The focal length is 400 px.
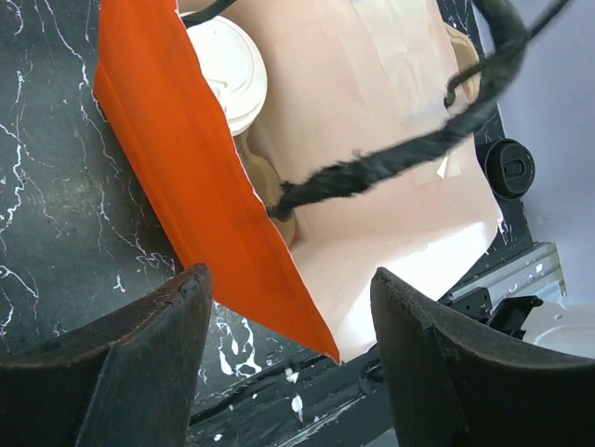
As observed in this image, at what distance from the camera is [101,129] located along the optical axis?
358mm

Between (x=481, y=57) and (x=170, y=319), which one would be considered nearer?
(x=170, y=319)

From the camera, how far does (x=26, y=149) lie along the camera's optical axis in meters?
0.330

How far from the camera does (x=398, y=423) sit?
0.109 metres

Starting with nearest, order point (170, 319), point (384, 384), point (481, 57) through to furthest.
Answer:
1. point (170, 319)
2. point (384, 384)
3. point (481, 57)

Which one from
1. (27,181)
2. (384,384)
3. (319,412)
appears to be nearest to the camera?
(27,181)

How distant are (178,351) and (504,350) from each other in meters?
0.080

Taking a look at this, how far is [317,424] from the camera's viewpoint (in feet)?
1.448

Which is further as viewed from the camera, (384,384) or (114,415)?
(384,384)

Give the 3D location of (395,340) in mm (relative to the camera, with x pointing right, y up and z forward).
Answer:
(27, -33, 112)

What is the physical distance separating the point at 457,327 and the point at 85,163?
0.351m

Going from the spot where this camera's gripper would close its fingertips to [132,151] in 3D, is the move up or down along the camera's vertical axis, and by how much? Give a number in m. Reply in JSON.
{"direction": "up", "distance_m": 0.078}

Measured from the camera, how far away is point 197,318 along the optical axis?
130mm

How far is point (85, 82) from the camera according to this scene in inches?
13.99

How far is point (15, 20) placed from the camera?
333mm

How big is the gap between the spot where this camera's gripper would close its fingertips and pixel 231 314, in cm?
27.2

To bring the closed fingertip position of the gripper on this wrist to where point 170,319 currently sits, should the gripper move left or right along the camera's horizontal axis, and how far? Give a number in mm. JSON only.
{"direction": "left", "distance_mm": 29}

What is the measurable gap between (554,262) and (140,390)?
755 millimetres

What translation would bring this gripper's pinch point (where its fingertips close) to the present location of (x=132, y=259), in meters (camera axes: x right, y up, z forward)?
(-0.147, -0.013, 0.214)

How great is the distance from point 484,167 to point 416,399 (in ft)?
1.750

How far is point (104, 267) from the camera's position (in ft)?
1.152

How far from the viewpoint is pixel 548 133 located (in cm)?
62.7

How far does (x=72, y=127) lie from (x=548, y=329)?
1.549ft

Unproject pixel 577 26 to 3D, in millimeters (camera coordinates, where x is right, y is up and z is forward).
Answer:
(389, 273, 555)

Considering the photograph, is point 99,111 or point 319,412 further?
point 319,412

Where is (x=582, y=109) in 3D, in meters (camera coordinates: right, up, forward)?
(0.412, 0.165, 0.578)

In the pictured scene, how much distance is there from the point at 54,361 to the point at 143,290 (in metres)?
0.323
